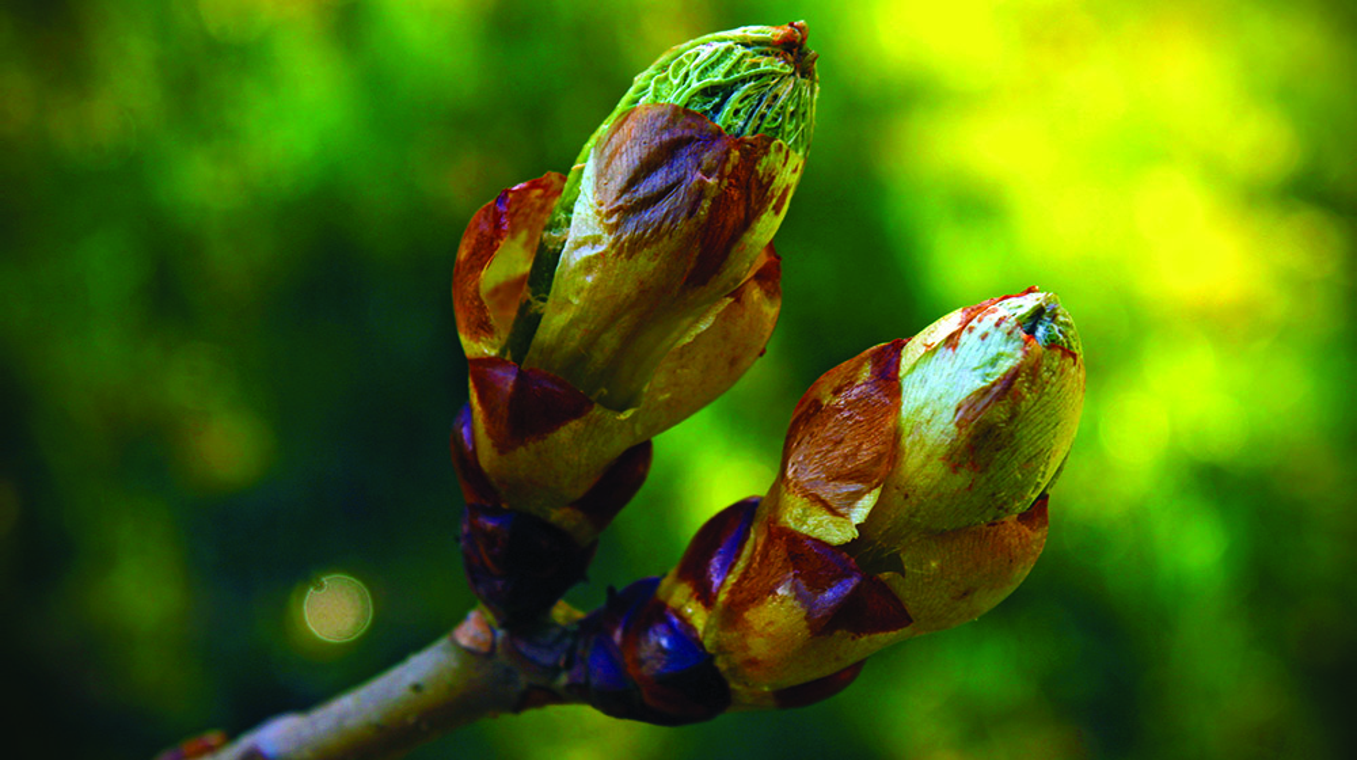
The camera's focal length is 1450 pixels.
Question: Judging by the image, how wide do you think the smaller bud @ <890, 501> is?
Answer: 1.2 cm

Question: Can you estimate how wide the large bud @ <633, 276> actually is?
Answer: 1.3 cm

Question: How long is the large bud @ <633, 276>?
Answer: 2.6 cm

